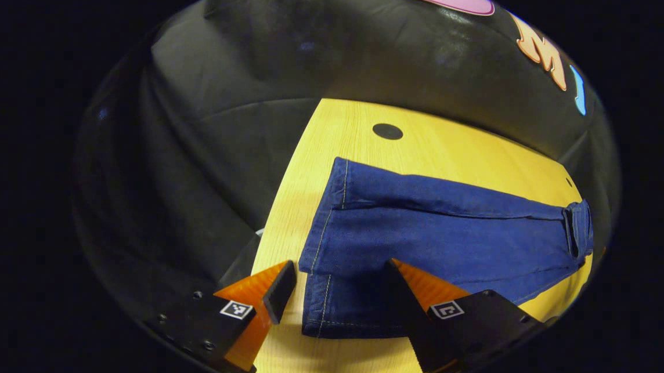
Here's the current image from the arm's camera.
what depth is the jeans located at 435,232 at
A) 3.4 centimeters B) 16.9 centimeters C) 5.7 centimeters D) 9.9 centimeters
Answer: B
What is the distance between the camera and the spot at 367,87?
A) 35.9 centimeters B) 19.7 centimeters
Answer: A
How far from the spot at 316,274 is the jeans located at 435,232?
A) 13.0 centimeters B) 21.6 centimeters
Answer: A
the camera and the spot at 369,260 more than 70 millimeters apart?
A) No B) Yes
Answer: B
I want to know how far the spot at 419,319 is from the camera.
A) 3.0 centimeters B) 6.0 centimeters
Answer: B
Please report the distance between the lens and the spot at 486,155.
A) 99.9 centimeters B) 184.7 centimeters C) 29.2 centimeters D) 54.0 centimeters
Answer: C
